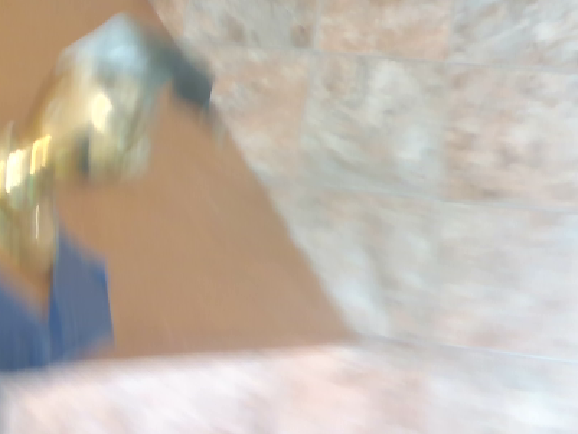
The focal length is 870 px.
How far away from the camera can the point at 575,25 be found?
1.255m

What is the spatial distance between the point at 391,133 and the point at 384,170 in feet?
0.187

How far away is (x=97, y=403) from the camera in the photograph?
1244mm

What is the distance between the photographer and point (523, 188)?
4.013 ft

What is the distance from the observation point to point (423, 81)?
1274 mm

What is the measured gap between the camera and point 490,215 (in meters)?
1.224

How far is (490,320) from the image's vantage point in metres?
1.189

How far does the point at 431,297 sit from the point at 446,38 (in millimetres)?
384

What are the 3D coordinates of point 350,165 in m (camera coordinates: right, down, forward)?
(0.090, -0.076, 1.268)

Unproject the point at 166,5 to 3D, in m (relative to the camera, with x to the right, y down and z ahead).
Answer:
(-0.192, -0.332, 1.351)

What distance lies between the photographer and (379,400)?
1189 mm

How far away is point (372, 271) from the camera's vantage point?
1.234 m

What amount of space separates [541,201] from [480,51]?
0.778ft

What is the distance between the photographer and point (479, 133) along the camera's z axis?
1.247 meters

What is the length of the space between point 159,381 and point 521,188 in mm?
571

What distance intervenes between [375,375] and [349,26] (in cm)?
51.4

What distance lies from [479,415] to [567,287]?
0.679 ft

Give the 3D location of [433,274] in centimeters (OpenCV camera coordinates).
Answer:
(20.0, 8.0, 121.9)
